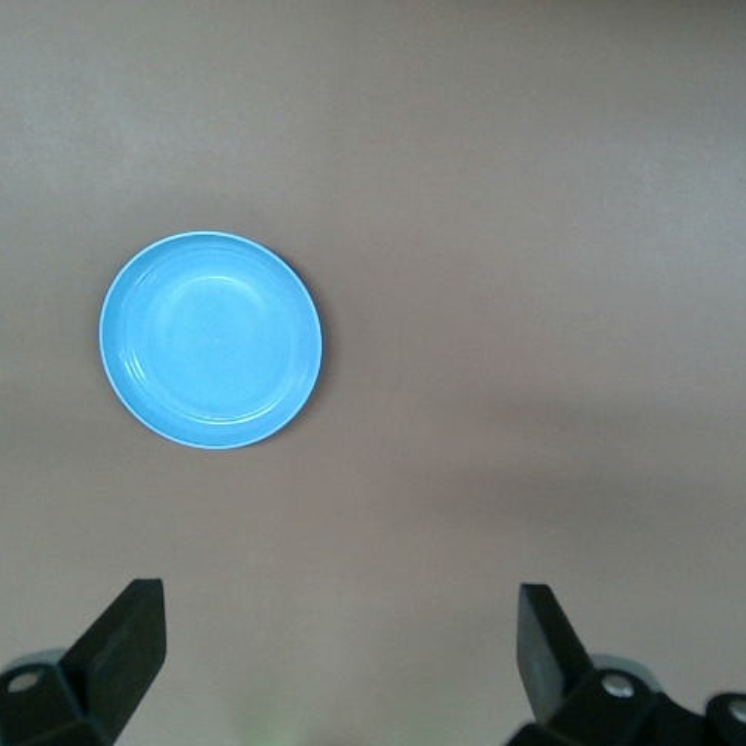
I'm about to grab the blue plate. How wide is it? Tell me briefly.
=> I'd estimate 19.8 centimeters.
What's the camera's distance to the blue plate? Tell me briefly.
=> I'd say 55.2 centimeters.
